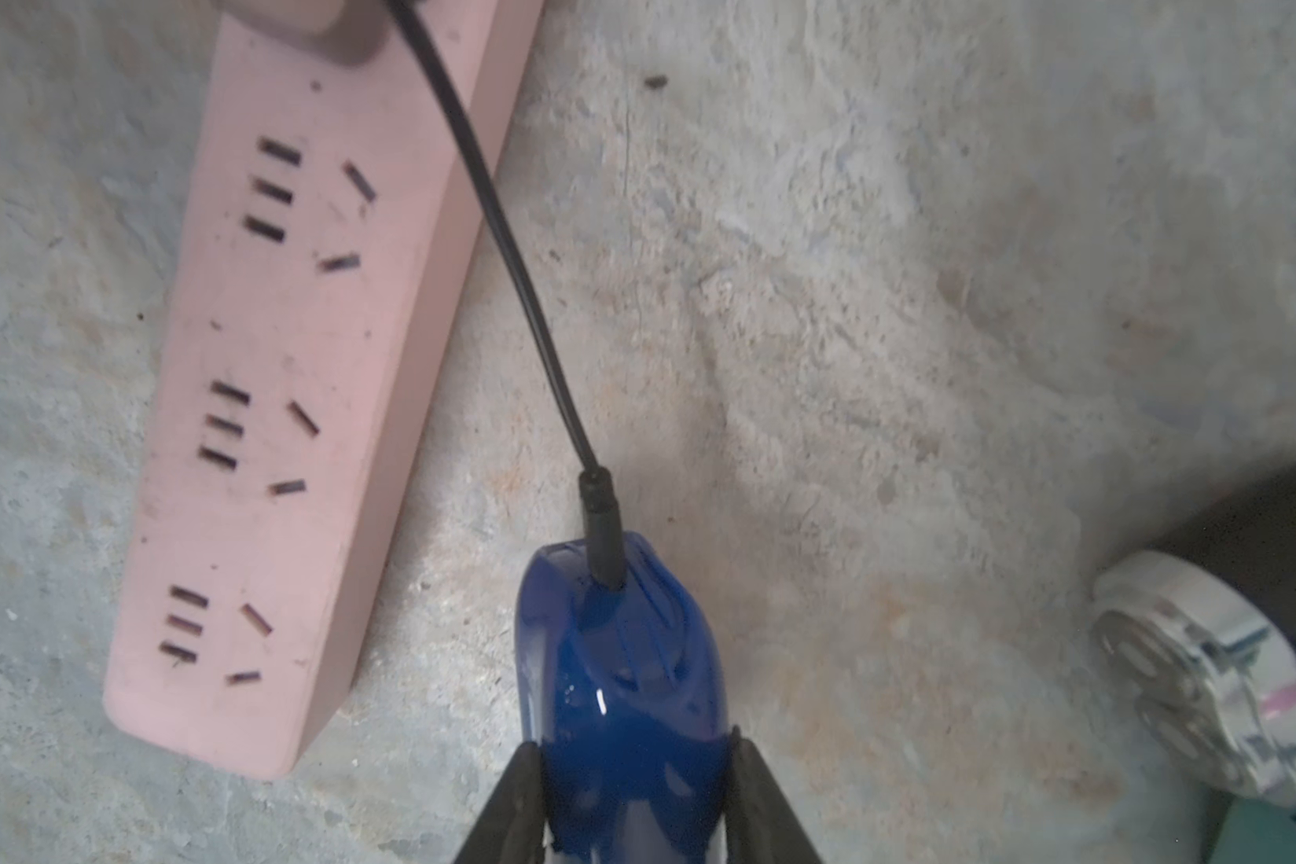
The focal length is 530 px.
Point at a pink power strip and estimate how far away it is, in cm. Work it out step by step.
Pixel: (331, 229)
Endpoints: (229, 770), (361, 64)
Span in the image = √((361 - 229)² + (770 - 64)²) = 718 px
Physical span ≈ 13.9 cm
Depth = focal length · physical span / span in the image = 530 · 13.9 / 718 = 10.3 cm
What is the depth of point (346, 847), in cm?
15.4
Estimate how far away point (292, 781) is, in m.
0.150
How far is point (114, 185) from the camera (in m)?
0.123
